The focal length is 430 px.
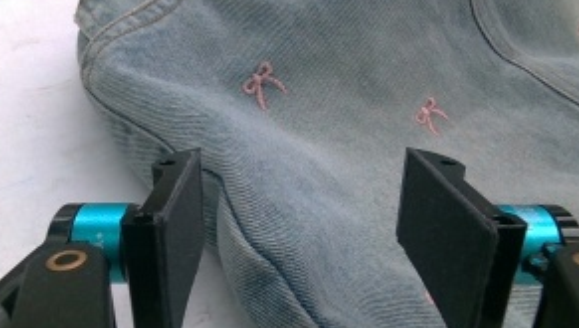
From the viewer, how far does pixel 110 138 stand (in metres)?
0.192

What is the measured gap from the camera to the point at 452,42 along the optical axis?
24.3cm

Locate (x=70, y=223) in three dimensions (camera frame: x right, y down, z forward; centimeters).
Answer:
(-4.1, 1.1, 7.8)

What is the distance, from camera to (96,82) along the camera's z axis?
0.540 feet

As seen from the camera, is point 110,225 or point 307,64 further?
point 307,64

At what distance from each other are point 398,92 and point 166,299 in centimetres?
17.9

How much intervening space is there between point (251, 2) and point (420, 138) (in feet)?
0.338

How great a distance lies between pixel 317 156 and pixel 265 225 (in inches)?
2.81

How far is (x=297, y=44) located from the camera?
0.207 m

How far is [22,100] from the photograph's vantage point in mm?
207

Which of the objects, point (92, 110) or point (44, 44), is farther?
point (44, 44)

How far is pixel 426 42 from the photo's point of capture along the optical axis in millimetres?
236

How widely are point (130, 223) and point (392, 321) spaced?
8.8 centimetres

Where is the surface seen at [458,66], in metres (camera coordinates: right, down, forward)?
(0.092, -0.053, 0.242)

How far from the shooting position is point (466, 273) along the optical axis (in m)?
0.083

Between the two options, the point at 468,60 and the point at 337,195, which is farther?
the point at 468,60

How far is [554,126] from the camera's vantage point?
233mm
